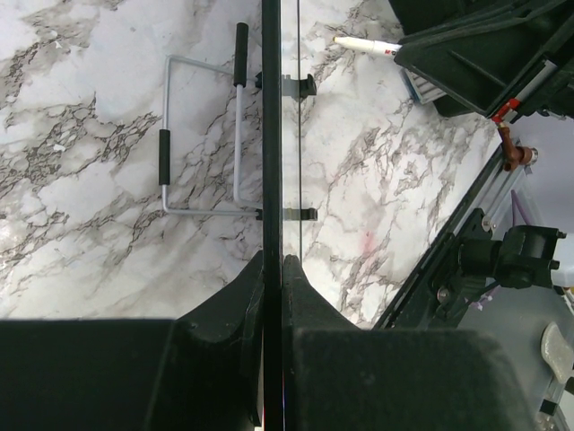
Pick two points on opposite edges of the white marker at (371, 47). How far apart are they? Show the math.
Actual size ≈ 4.5 cm
Opposite edges: (336, 42), (396, 51)
Apparent size = sqrt((396 - 336)^2 + (51 - 42)^2) = 61 px
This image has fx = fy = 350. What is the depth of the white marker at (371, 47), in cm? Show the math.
Depth = focal length * actual size / apparent size = 350 * 4.5 / 61 = 25.8 cm
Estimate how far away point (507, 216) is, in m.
0.71
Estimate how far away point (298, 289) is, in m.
0.10
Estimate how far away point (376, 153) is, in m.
0.50
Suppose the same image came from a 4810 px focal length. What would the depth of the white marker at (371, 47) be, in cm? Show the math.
Depth = focal length * actual size / apparent size = 4810 * 4.5 / 61 = 354.8 cm
